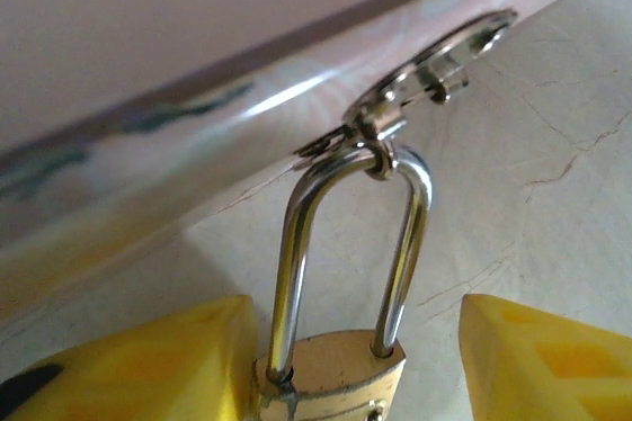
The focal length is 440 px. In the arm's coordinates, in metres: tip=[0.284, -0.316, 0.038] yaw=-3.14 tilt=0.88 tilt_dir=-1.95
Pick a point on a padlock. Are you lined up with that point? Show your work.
Padlock: pixel (329, 376)
Where the gripper would land if lowered straight down: (357, 319)
Error right in the image ≈ -0.009 m
Error up in the image ≈ -0.009 m
Image right, in the arm's axes = (cos(yaw), sin(yaw)) = (cos(-3.14), sin(-3.14)) = (-1.000, -0.002)
Image up, in the arm's axes = (-sin(yaw), cos(yaw)) = (0.002, -1.000)
Move = error right × image right + error up × image up = -0.009 × (-1.000, -0.002) + (-0.009) × (0.002, -1.000) = (0.009, 0.009) m
Goal = tip + move = (0.284, -0.316) + (0.009, 0.009) = (0.293, -0.307) m
Length of the move = √(0.009² + 0.009²) = 0.013 m
Lined up (within 0.02 m)? 0.013 < 0.02, so yes
